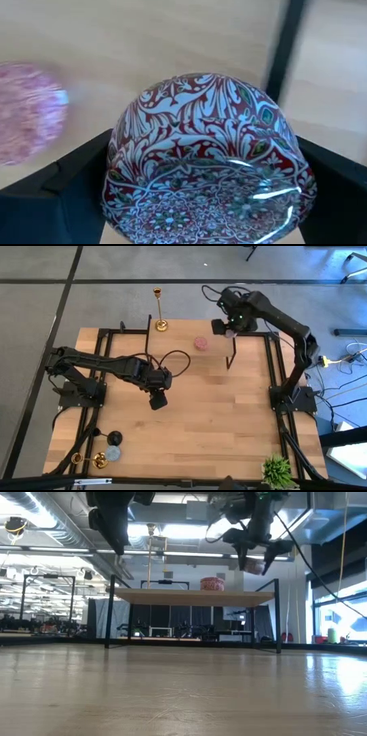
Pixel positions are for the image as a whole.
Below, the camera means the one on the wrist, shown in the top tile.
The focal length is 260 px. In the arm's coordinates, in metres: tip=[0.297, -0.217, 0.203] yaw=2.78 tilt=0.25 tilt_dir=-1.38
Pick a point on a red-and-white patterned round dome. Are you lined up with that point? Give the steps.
Red-and-white patterned round dome: at (204, 155)
Where the gripper would land: (199, 141)
Error right in the picture ≈ 0.002 m
Error up in the picture ≈ 0.009 m (measured in the arm's xy plane; from this camera angle, the point appears below the landing spot)
Picture right, in the arm's axes = (cos(yaw), sin(yaw)) = (cos(2.78), sin(2.78)) = (-0.935, 0.354)
Picture up, in the arm's axes = (-sin(yaw), cos(yaw)) = (-0.354, -0.935)
Move = error right × picture right + error up × picture up = 0.002 × (-0.935, 0.354) + 0.009 × (-0.354, -0.935) = (-0.005, -0.008) m
New position = tip + move = (0.297, -0.217) + (-0.005, -0.008) = (0.292, -0.225) m
Length of the move = √((-0.005)² + (-0.008)²) = 0.009 m
Lined up (within 0.02 m)? 0.009 < 0.02, so yes
